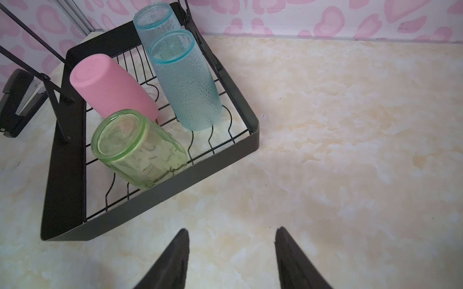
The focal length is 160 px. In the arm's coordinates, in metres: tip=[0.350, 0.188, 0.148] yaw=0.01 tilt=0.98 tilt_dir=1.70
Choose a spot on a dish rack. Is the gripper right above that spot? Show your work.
Dish rack: at (78, 217)
Spot straight below the gripper: (247, 239)
Offset right in the picture: about -0.237 m
Offset up in the picture: about 0.028 m
Picture right, in the arm's axes = (cos(yaw), sin(yaw)) = (cos(0.01), sin(0.01)) = (1.000, 0.010)
Picture up, in the arm's axes = (-sin(yaw), cos(yaw)) = (-0.010, 1.000)
Move = offset right * picture right + offset up * picture up = -0.237 * (1.000, 0.010) + 0.028 * (-0.010, 1.000) = (-0.237, 0.026) m
Goal = tip + move = (0.350, 0.188) + (-0.237, 0.026) = (0.113, 0.214) m
Length of the move = sqrt((-0.237)^2 + 0.026^2) = 0.238 m
Lined up (within 0.02 m)? 0.238 >= 0.02, so no
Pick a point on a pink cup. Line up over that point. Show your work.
Pink cup: at (102, 81)
Spot straight below the gripper: (247, 239)
Offset right in the picture: about -0.170 m
Offset up in the picture: about 0.172 m
Picture right, in the arm's axes = (cos(yaw), sin(yaw)) = (cos(0.01), sin(0.01)) = (1.000, 0.010)
Picture up, in the arm's axes = (-sin(yaw), cos(yaw)) = (-0.010, 1.000)
Move = offset right * picture right + offset up * picture up = -0.170 * (1.000, 0.010) + 0.172 * (-0.010, 1.000) = (-0.172, 0.170) m
Goal = tip + move = (0.350, 0.188) + (-0.172, 0.170) = (0.178, 0.358) m
Length of the move = sqrt((-0.172)^2 + 0.170^2) = 0.242 m
Already lined up (within 0.02 m)? 0.242 >= 0.02, so no
